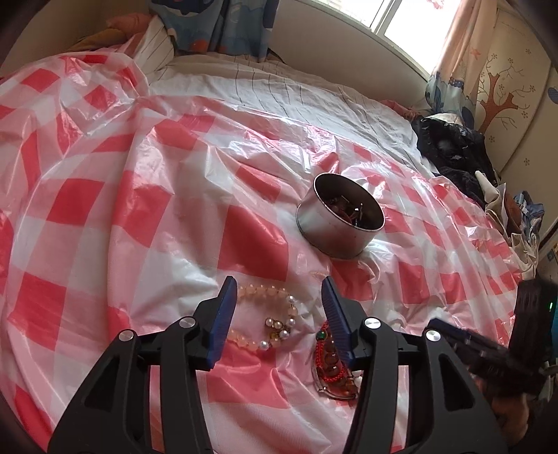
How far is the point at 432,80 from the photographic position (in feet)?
2.636

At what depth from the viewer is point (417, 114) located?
37.98 inches

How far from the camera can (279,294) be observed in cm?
16.2

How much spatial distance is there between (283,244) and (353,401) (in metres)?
0.148

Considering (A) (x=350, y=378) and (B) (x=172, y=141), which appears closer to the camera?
(A) (x=350, y=378)

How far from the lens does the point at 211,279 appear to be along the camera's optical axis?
0.500ft

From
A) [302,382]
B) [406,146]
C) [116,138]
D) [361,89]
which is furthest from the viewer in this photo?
[361,89]

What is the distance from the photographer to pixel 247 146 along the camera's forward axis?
276 millimetres

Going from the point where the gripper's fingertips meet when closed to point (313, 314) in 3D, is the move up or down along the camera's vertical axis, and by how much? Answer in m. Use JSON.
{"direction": "down", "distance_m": 0.035}

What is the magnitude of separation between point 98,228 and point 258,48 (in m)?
0.895

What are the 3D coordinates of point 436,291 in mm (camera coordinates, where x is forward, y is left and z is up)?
(237, -228, -92)

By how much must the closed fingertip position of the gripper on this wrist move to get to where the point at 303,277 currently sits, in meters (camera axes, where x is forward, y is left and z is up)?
(0.039, -0.022, -0.005)

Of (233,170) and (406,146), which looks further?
(406,146)

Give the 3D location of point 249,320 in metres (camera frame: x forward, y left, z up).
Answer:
(0.147, 0.021, -0.068)

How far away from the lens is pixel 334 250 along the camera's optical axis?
22.6 centimetres

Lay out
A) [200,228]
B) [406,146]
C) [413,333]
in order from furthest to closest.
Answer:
[406,146] > [413,333] > [200,228]

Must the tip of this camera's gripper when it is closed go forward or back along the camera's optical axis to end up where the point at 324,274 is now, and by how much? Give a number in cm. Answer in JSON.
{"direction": "forward", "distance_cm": 5.7}

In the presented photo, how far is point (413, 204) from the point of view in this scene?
361 mm

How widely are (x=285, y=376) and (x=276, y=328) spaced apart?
0.126 ft

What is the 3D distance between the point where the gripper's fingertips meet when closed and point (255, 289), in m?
0.037

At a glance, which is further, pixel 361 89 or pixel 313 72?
pixel 361 89

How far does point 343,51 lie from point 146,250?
1.187 m

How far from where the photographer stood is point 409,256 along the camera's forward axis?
0.256m

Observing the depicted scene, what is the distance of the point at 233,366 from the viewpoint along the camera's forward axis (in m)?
0.119

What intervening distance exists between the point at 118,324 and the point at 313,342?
140 mm

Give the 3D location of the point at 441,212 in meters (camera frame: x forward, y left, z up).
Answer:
(0.371, -0.360, 0.033)

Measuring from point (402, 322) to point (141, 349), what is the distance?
24.5 centimetres
